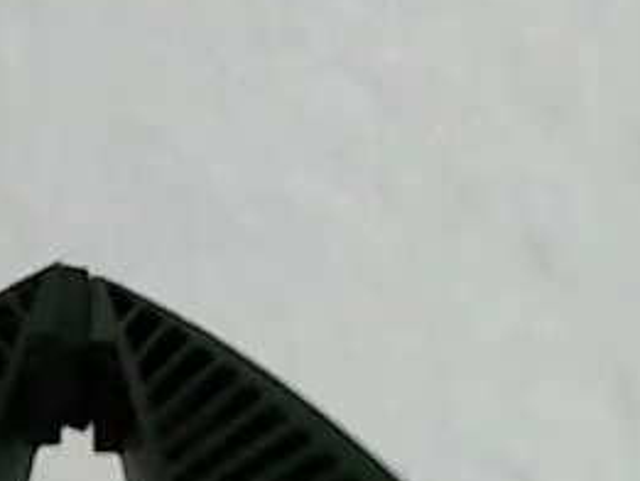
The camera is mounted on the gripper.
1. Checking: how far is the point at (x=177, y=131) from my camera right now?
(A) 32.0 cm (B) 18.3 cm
(B)
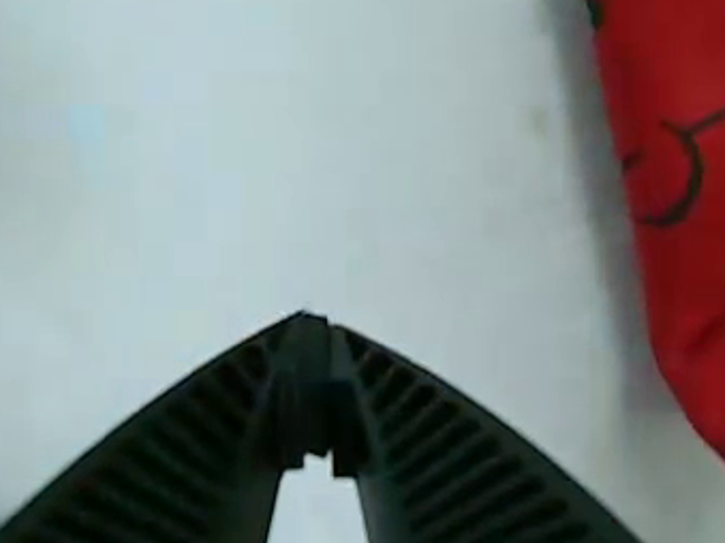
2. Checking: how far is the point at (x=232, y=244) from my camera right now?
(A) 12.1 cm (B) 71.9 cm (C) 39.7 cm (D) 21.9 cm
(D)
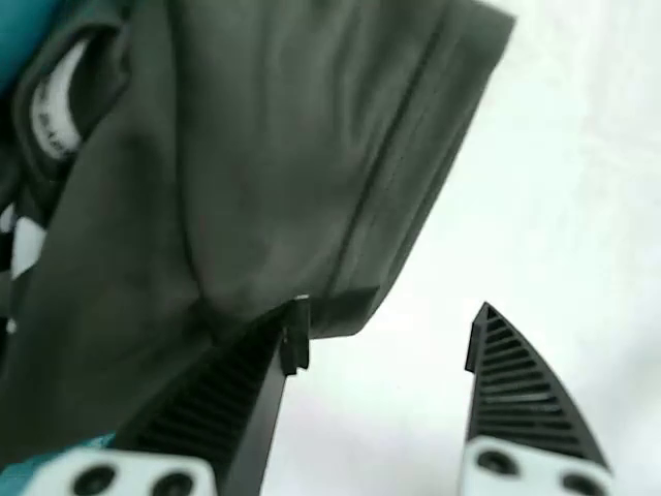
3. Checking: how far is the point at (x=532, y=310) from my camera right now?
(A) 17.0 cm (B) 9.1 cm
(A)
